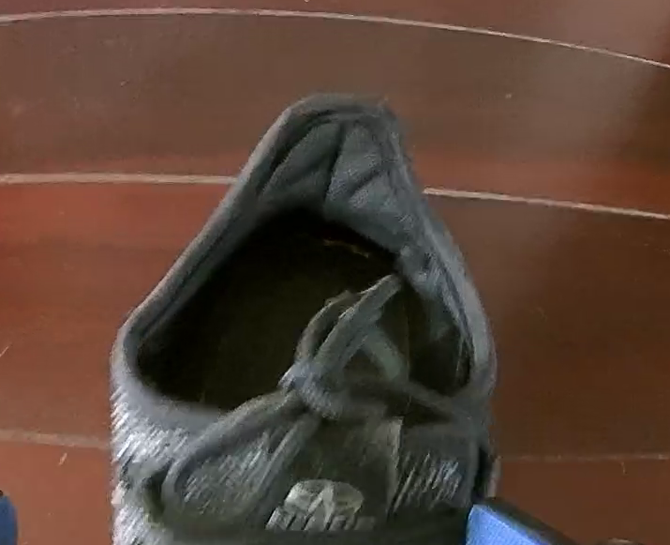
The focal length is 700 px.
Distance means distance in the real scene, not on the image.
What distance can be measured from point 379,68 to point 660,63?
16.4cm

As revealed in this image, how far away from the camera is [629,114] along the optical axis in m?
0.320

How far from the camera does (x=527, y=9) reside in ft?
1.153

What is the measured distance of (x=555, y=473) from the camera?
0.737ft

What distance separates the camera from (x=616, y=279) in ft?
0.883

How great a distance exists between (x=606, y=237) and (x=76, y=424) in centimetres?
21.9

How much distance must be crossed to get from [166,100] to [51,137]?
2.03 inches

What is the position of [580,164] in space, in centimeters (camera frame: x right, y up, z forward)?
(11.0, 4.9, 29.8)

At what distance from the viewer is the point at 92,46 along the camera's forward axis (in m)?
0.304

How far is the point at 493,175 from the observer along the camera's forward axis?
0.287m

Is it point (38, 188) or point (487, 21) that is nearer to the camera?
point (38, 188)

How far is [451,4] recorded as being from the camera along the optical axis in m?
0.346

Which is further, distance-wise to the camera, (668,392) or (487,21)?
(487,21)

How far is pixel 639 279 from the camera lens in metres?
0.271

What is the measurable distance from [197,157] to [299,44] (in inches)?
3.25

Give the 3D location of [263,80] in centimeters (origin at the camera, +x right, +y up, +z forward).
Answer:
(-3.0, 8.6, 30.3)

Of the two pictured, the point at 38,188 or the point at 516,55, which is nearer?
the point at 38,188
